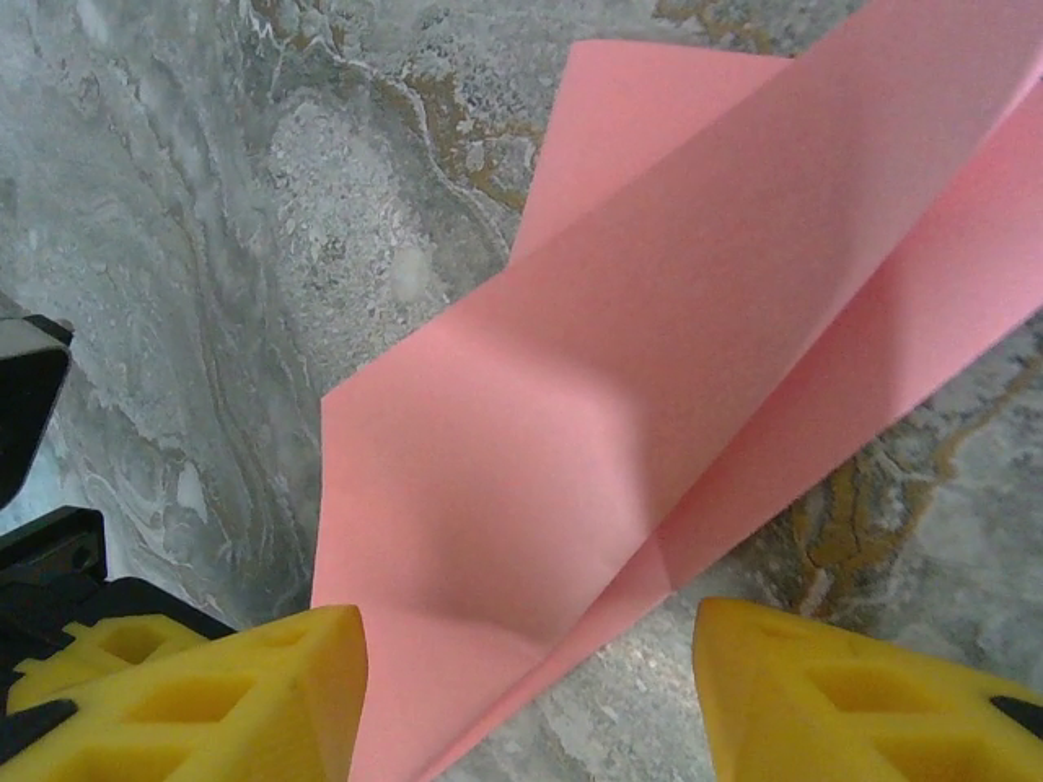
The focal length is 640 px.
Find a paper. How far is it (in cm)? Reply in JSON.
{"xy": [693, 334], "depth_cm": 9.3}
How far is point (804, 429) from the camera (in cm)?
8.6
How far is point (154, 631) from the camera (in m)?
0.138
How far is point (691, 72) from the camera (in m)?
0.094
